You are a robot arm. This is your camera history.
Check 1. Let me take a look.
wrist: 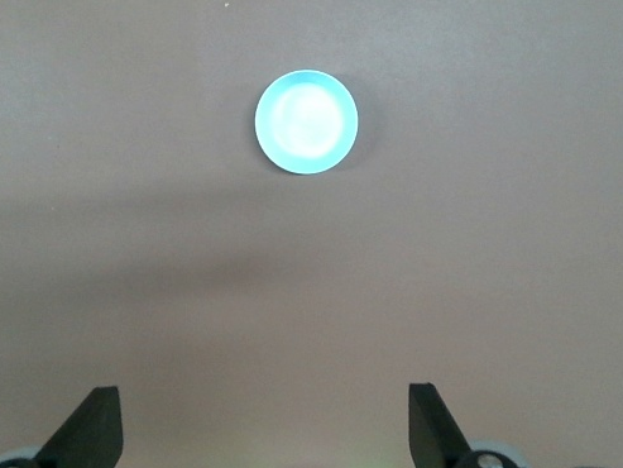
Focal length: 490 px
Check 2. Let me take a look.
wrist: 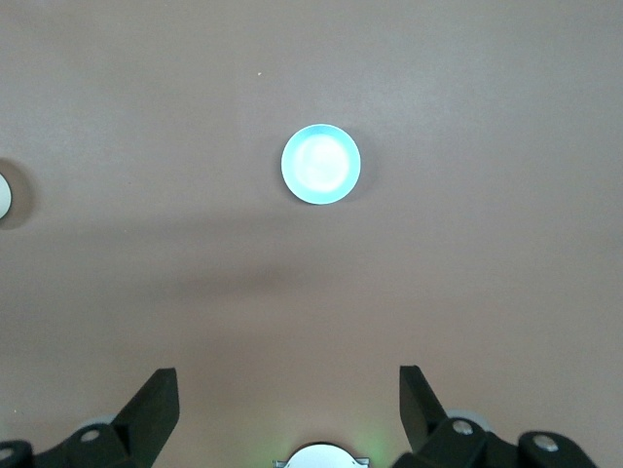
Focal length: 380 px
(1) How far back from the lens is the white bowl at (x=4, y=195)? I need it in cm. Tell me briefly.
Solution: From the viewpoint of this photo, the white bowl at (x=4, y=195) is 62.1 centimeters away.
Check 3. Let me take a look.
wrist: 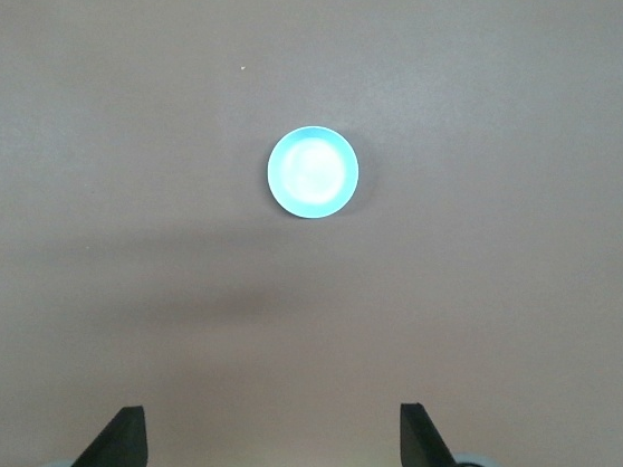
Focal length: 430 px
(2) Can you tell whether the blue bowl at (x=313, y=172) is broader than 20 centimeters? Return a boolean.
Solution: False
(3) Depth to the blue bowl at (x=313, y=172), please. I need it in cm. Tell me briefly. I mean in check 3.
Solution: The estimated depth of the blue bowl at (x=313, y=172) from the camera is 60.6 centimeters.
